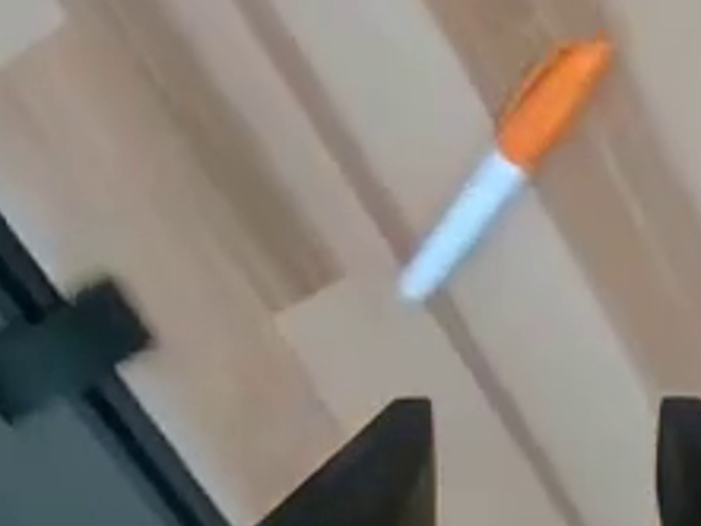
Q: What is the direct line distance between the spot at pixel (337, 407) and the spot at pixel (648, 58), in millimetres? A rough figure will do.
A: Around 133 millimeters.
Q: Give me the direct distance from the spot at pixel (160, 264) to the spot at pixel (401, 17). Give it in millimetres. A rough figure will do.
A: Estimated: 99 millimeters.
Q: Of the two, the spot at pixel (648, 58) and the spot at pixel (160, 264), which is closest to the camera?
A: The spot at pixel (648, 58) is nearer the lens.
